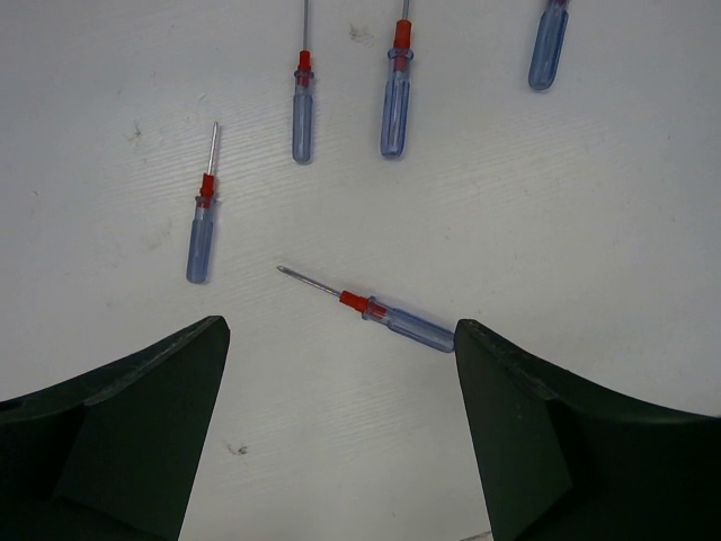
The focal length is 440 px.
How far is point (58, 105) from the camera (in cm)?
34.3
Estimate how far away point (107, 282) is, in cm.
35.5
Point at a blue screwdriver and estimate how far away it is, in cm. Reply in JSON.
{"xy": [552, 28], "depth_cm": 33.9}
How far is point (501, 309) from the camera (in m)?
0.37
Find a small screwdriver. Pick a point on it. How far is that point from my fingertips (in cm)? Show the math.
Where the fingertips would meet: pixel (339, 327), depth: about 14.9 cm
Small screwdriver: pixel (201, 231), depth: about 34.4 cm
Ahead = object depth - fingertip depth = 34.4 - 14.9 = 19.5 cm
Right of the fingertips: about -11.6 cm
Down from the fingertips: about -5.3 cm
Straight-line distance = sqrt(ahead^2 + right^2 + down^2) = sqrt(19.5^2 + (-11.6)^2 + (-5.3)^2) = 23.3 cm
